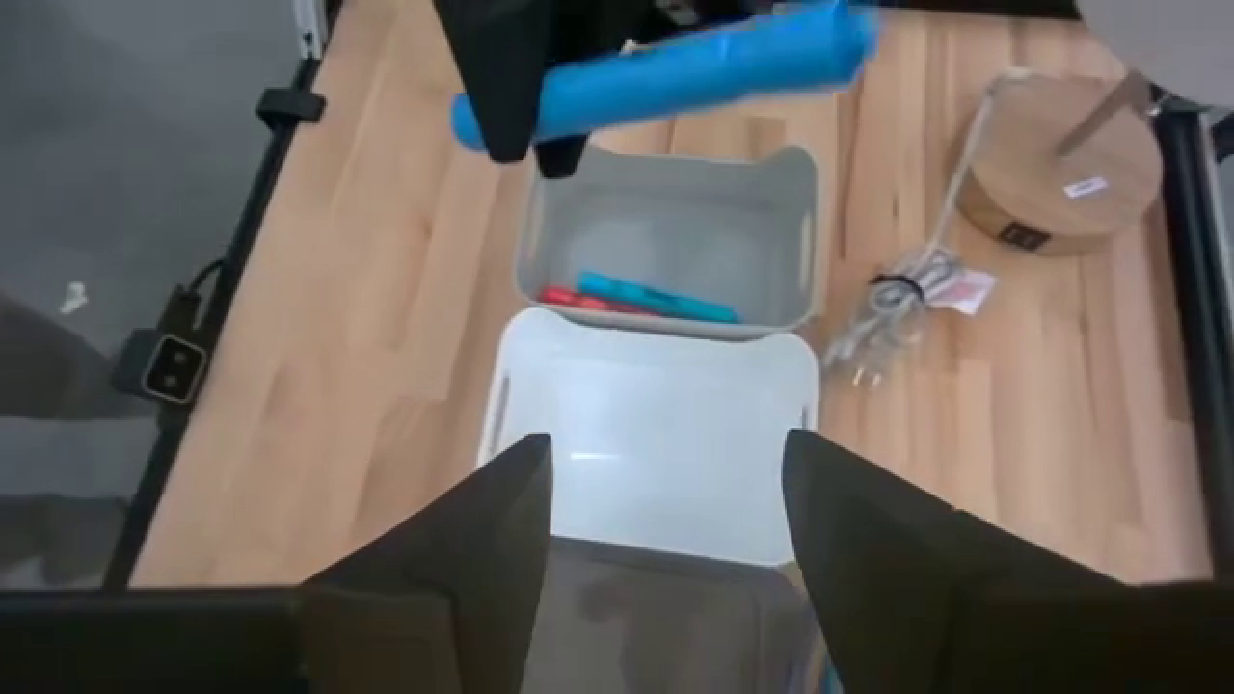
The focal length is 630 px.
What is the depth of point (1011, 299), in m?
0.467
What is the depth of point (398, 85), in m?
0.566
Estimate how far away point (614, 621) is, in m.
0.412
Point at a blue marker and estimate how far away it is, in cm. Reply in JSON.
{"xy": [795, 51], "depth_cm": 12.9}
